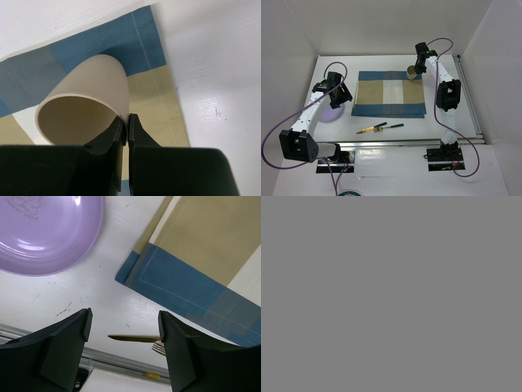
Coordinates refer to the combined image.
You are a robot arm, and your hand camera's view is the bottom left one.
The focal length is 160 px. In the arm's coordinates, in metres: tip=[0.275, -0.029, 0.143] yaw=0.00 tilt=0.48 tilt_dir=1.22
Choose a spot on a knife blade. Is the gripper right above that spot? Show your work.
Knife blade: at (132, 338)
Where the gripper would land: (113, 272)
Offset right in the picture: about 0.033 m
Offset up in the picture: about -0.146 m
Picture right, in the arm's axes = (cos(yaw), sin(yaw)) = (cos(0.00), sin(0.00)) = (1.000, 0.000)
Picture up, in the arm's axes = (-sin(yaw), cos(yaw)) = (0.000, 1.000)
Move = offset right * picture right + offset up * picture up = 0.033 * (1.000, 0.000) + (-0.146) * (0.000, 1.000) = (0.033, -0.146) m
Target = tip + move = (0.275, -0.029) + (0.033, -0.146) = (0.308, -0.175) m
Distance to move = sqrt(0.033^2 + (-0.146)^2) = 0.150 m
Lined up (within 0.02 m)? 0.150 >= 0.02, so no
